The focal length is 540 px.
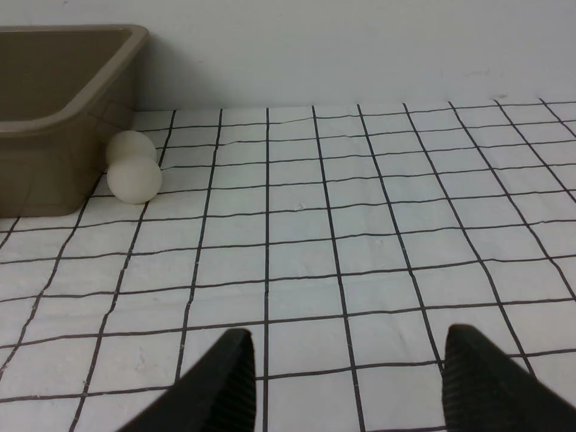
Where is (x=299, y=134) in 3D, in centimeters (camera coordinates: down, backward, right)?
(-7.9, -52.7, 1.1)

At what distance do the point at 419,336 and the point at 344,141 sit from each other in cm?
24.7

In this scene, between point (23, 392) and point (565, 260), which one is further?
point (565, 260)

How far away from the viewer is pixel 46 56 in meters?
0.544

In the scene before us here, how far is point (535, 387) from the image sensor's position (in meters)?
0.085

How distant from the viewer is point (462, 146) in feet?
1.607

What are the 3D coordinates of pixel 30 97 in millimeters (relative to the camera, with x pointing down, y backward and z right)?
(-117, -565, -252)

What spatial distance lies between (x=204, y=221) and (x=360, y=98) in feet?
0.804

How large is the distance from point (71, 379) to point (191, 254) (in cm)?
11.4

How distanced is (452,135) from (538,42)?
5.37 inches

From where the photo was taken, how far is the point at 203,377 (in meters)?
0.093

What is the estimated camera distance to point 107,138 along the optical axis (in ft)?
1.570

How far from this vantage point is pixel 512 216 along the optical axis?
0.396 meters

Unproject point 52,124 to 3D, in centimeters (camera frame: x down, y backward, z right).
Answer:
(-5.8, -36.4, -15.0)

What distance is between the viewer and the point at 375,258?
0.367 meters

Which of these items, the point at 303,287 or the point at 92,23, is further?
the point at 92,23

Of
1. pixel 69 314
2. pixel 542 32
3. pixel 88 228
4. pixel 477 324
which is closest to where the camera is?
pixel 477 324

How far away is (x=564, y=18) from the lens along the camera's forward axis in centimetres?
51.6

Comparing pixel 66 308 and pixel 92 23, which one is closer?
pixel 66 308

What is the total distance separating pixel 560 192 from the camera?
418 mm

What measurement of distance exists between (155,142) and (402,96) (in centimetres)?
25.5

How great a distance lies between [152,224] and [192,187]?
5.5 centimetres

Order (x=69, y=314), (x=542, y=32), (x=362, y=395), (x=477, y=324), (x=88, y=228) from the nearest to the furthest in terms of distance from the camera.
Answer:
(x=362, y=395) < (x=477, y=324) < (x=69, y=314) < (x=88, y=228) < (x=542, y=32)
